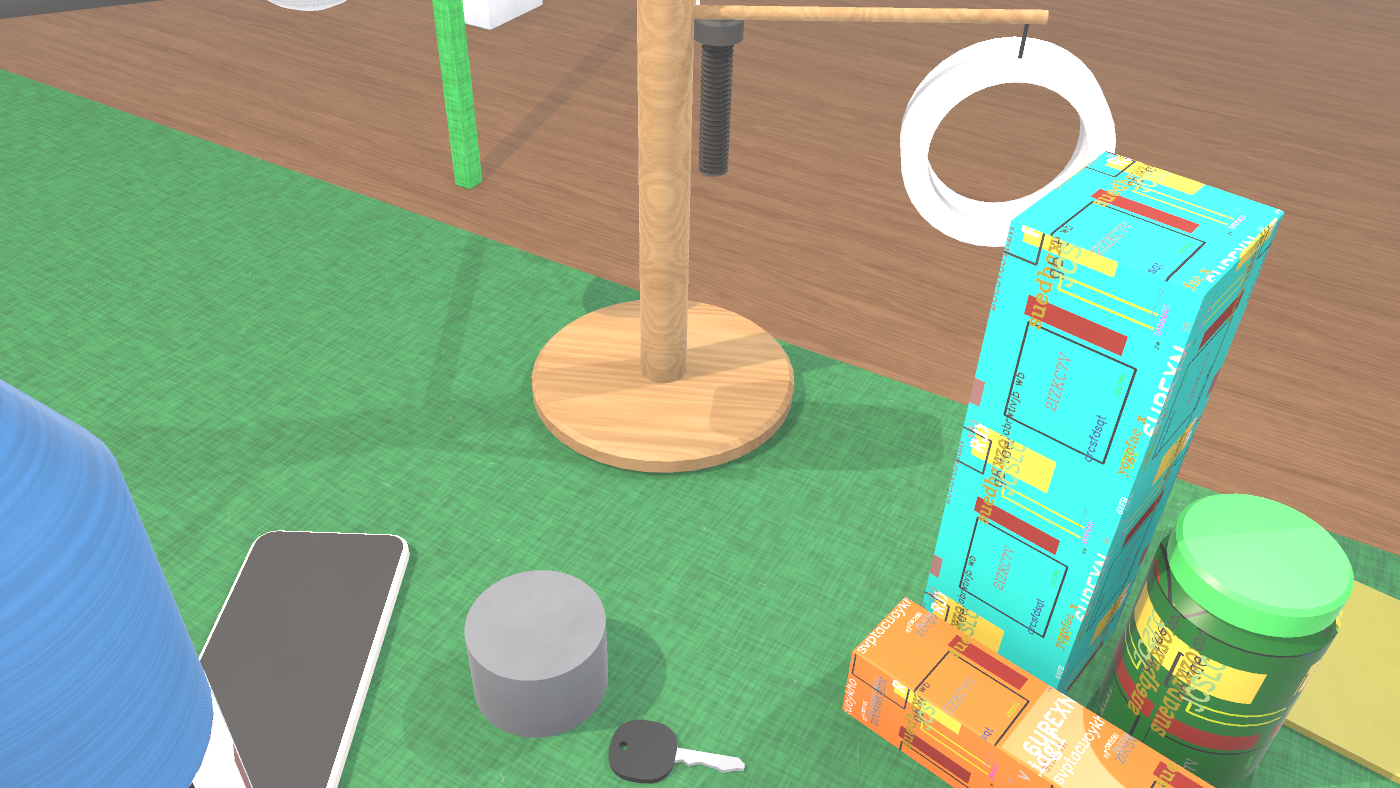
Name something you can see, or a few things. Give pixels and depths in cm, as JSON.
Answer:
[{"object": "cylinder", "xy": [537, 653], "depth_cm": 44.7}, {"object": "bolt", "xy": [716, 91], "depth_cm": 68.1}]

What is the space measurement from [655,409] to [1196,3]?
311.2cm

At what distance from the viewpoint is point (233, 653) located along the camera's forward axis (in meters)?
0.481

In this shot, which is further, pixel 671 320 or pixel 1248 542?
pixel 671 320

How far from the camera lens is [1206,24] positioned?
299.9 centimetres

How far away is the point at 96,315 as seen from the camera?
690 millimetres

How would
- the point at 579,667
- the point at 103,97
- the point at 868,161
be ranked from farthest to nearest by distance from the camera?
the point at 103,97
the point at 868,161
the point at 579,667

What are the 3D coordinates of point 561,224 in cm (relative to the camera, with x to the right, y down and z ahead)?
(-26.2, -32.0, 207.4)

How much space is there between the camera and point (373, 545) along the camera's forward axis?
0.533m

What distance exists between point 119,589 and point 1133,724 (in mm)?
380

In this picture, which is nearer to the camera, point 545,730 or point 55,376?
point 545,730

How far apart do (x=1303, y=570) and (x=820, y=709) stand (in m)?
0.198

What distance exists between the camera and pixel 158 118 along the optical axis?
2.382m

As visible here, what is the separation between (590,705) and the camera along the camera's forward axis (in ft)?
1.530

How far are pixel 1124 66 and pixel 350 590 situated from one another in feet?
8.899

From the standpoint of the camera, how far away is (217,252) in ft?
2.464

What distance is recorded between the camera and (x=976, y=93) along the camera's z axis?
102.27 inches

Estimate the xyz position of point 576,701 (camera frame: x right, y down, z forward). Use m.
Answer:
(-0.051, 0.128, 0.456)
